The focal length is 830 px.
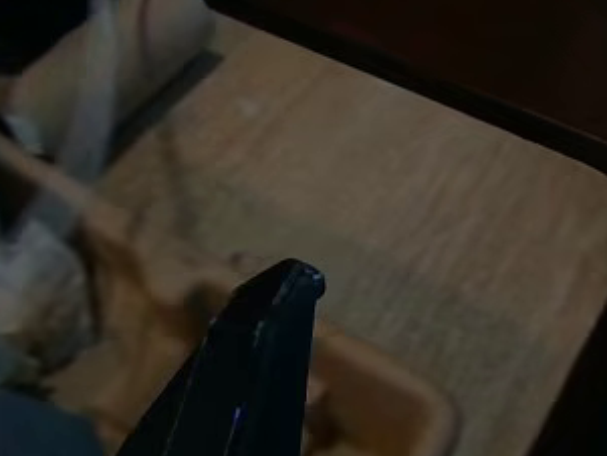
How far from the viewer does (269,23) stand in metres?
0.395

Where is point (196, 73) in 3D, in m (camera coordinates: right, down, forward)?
(-0.042, -0.063, 0.338)

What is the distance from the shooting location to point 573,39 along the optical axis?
0.366 m

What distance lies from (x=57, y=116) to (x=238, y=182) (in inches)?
2.57

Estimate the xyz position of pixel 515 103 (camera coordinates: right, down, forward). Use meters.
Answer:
(0.092, -0.054, 0.343)

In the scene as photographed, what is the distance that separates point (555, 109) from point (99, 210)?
0.652 feet

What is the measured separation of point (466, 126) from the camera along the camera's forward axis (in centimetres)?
31.4

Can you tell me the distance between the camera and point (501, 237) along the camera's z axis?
280 mm

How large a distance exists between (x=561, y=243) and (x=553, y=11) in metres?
0.154

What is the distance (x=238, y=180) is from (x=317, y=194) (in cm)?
2.9

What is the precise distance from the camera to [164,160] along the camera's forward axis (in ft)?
1.009

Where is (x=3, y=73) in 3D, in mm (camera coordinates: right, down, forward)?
(-115, -61, 333)

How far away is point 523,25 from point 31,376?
26.4 centimetres

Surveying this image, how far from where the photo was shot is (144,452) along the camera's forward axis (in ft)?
0.253

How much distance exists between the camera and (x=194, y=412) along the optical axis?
0.080m

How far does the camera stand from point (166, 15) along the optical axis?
31.8 centimetres

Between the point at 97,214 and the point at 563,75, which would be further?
the point at 563,75

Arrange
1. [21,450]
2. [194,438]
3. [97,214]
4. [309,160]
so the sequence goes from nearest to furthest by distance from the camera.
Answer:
[194,438] < [21,450] < [97,214] < [309,160]

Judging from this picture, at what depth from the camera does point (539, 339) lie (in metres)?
0.255

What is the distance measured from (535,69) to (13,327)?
239 mm

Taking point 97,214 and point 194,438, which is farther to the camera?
point 97,214

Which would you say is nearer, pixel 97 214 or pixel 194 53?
pixel 97 214

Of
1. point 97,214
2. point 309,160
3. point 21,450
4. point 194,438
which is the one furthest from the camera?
point 309,160
